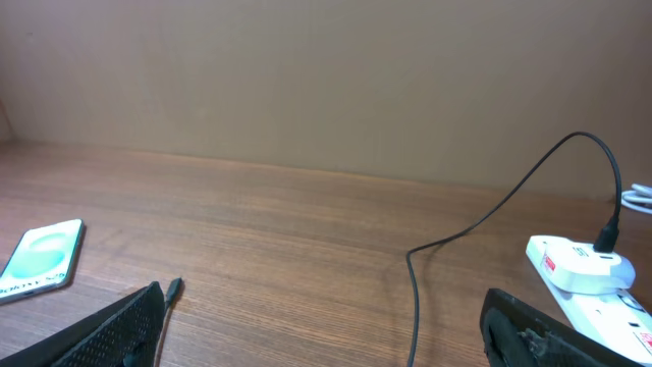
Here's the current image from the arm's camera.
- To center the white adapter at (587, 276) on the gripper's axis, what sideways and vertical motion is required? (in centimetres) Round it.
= right 25, then down 14
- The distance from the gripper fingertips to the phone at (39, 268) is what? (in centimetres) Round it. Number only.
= 44
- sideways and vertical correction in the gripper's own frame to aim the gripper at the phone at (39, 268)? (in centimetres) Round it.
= left 33, then down 18
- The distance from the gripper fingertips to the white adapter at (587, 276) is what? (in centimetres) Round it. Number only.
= 33
